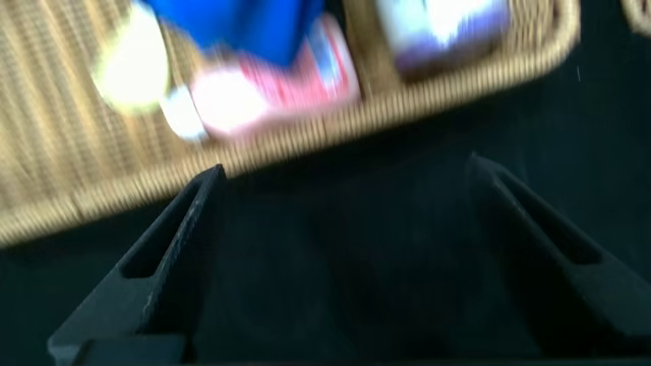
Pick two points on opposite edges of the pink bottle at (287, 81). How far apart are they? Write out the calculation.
Physical size ≈ 11.3 cm
Opposite edges: (178, 134), (349, 53)
Apparent size = √((349 − 178)² + (134 − 53)²) = 189 px
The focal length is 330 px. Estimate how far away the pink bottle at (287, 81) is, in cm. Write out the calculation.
Depth = focal length × physical size ÷ apparent size = 330 × 11.3 ÷ 189 = 19.7 cm
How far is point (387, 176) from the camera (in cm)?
23.1
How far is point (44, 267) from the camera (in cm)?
22.9
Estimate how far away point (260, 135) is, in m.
0.20
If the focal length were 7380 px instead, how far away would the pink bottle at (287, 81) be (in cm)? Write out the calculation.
Depth = focal length × physical size ÷ apparent size = 7380 × 11.3 ÷ 189 = 441.2 cm
